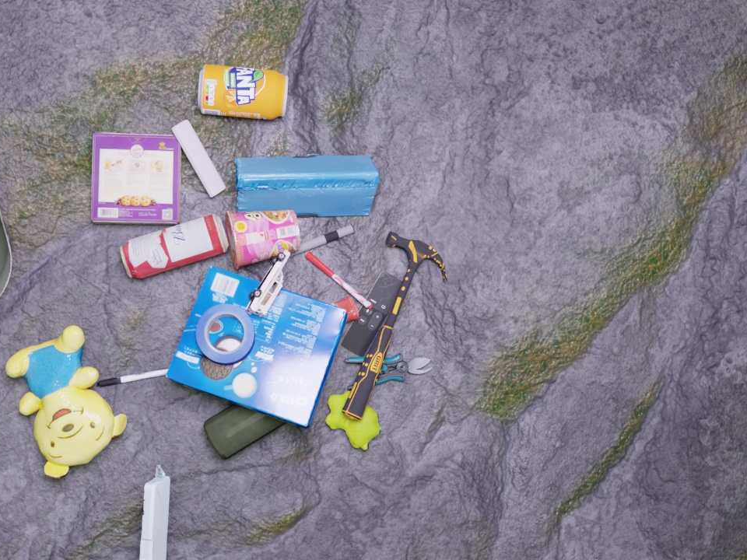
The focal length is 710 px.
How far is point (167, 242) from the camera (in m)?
1.13
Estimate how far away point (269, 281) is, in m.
1.10
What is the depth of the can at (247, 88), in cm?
117.3
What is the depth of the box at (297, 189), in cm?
118.7
